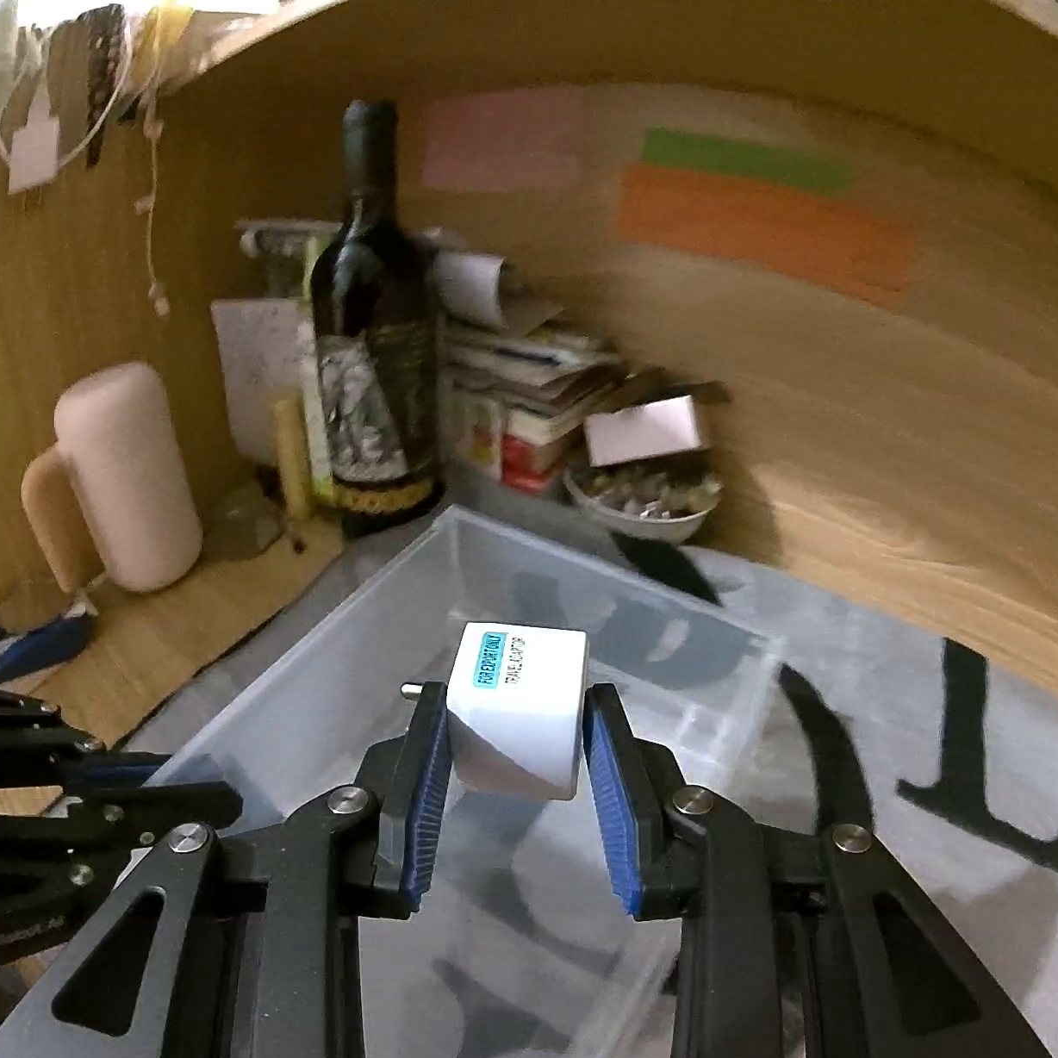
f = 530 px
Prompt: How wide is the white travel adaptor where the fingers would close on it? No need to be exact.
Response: 3 cm.

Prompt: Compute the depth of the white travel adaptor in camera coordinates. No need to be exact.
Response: 11 cm.

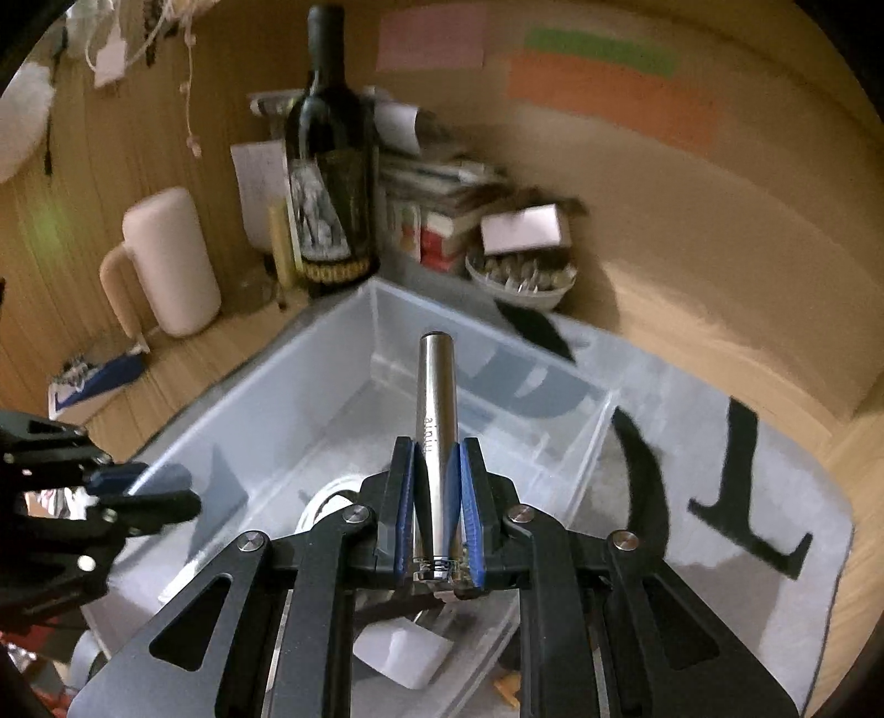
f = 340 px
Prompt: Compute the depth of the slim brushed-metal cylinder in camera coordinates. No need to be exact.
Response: 11 cm.

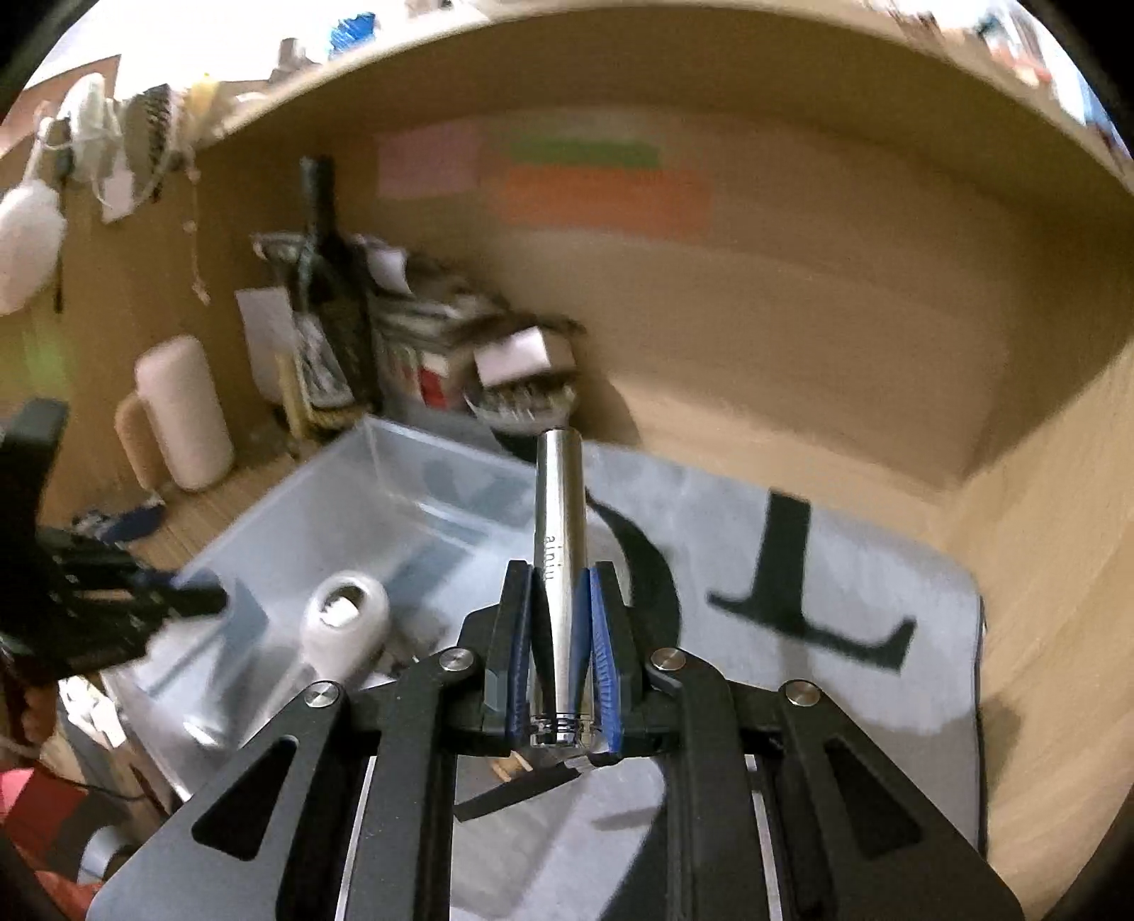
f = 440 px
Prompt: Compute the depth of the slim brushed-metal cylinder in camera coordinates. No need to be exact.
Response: 11 cm.

